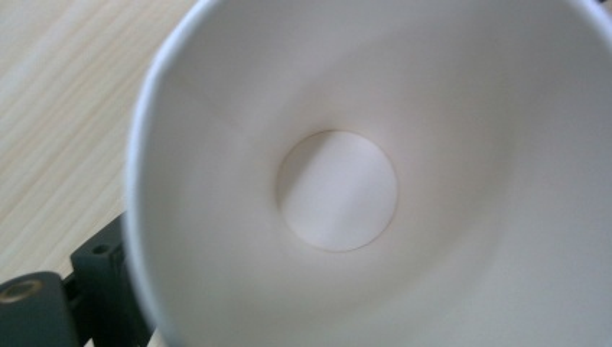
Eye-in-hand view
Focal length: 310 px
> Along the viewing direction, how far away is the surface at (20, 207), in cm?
15.5
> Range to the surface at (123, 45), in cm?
16.1
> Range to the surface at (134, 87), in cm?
16.0
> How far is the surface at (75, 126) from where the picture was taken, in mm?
158
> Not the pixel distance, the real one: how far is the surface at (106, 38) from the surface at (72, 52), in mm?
18
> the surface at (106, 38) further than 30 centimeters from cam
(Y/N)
N
